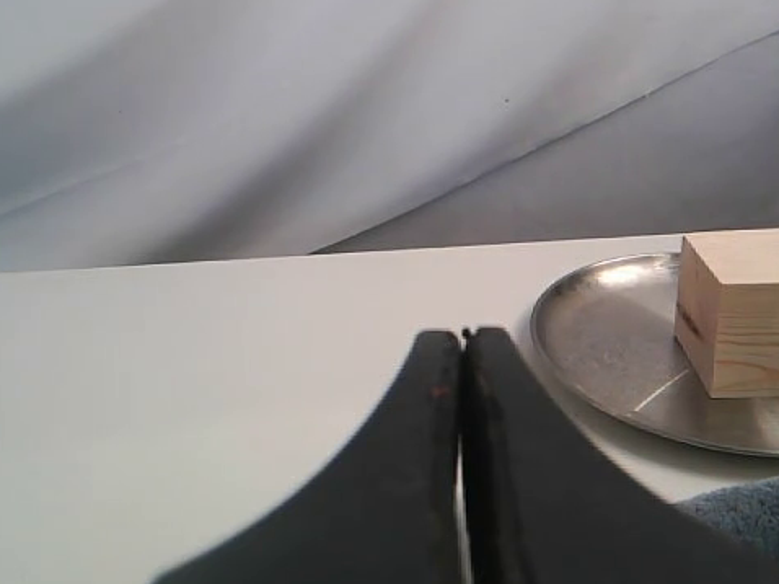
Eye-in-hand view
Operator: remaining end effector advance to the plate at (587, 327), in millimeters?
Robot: I'd say 308 mm.
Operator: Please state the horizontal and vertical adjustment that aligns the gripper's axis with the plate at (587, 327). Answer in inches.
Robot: Move 2.9 in right and 6.2 in down.
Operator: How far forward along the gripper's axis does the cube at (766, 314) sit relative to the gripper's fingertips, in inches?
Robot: About 9.0 in.
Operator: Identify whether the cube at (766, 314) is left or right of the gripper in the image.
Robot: Easy: right.
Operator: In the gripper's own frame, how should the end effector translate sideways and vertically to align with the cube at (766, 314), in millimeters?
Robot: Go 142 mm right and 105 mm down.
